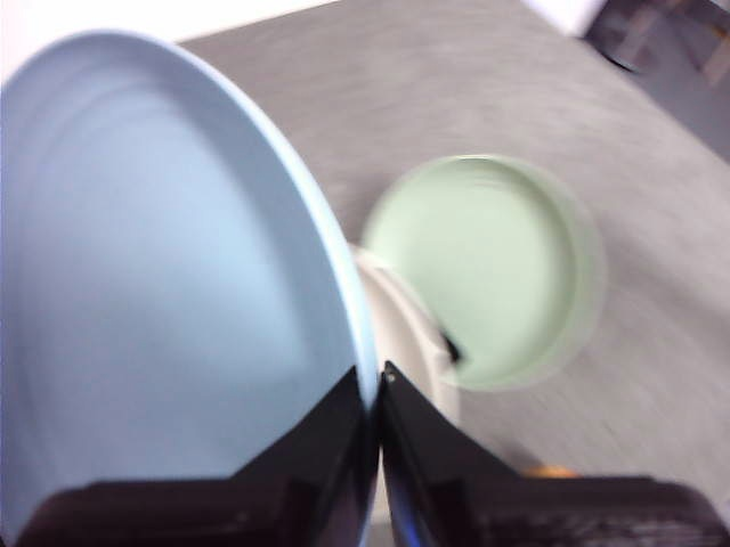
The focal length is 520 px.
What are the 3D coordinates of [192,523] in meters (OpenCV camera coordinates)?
(-0.018, 0.025, 0.052)

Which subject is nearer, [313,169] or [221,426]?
[221,426]

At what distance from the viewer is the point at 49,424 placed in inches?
8.00

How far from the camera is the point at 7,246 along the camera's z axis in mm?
200

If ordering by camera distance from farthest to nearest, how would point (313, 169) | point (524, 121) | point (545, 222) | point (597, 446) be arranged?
point (524, 121), point (313, 169), point (597, 446), point (545, 222)

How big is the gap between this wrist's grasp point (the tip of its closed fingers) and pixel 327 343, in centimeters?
1.8

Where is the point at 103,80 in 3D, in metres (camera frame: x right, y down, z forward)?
(-0.085, -0.061, 0.164)

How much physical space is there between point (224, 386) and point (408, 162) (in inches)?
19.79

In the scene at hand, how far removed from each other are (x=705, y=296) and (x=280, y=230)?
646 millimetres

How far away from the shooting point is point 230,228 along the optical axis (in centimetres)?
15.6

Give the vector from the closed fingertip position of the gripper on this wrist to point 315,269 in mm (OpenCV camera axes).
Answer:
(-16, -28, 8)

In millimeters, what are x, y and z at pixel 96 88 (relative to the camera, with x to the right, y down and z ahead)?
(-88, -59, 166)

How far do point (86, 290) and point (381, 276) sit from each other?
0.525ft

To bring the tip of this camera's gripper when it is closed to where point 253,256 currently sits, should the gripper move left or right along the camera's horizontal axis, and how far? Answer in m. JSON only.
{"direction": "left", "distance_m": 0.035}

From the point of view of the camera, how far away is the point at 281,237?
146 millimetres

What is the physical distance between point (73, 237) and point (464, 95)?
0.632 meters

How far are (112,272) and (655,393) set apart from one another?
53.8 cm

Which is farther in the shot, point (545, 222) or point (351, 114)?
point (351, 114)

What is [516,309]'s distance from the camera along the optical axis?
44.1 cm

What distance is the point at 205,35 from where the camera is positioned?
66.2 centimetres

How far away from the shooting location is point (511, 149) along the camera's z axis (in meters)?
0.686

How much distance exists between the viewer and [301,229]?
14.1cm

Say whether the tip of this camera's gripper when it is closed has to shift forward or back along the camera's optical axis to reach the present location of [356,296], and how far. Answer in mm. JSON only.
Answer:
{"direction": "back", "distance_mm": 18}

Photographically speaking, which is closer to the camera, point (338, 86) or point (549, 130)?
point (338, 86)

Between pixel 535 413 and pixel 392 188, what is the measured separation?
0.940 ft

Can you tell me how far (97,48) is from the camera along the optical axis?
6.19 inches

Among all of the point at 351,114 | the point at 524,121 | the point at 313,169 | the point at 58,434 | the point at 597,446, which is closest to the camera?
the point at 58,434
